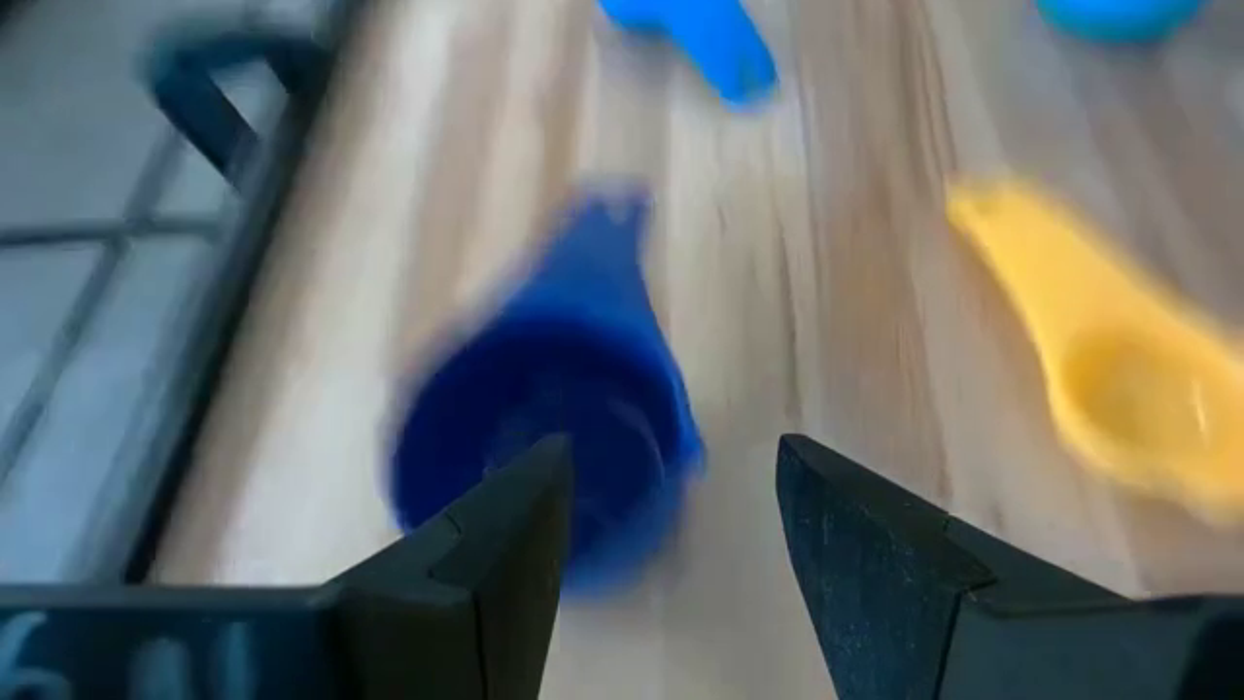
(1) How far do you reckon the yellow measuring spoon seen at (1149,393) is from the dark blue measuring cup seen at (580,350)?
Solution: 17.6 cm
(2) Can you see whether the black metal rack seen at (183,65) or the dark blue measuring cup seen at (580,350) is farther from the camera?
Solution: the black metal rack
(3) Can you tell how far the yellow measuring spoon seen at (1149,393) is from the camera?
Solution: 19.2 cm
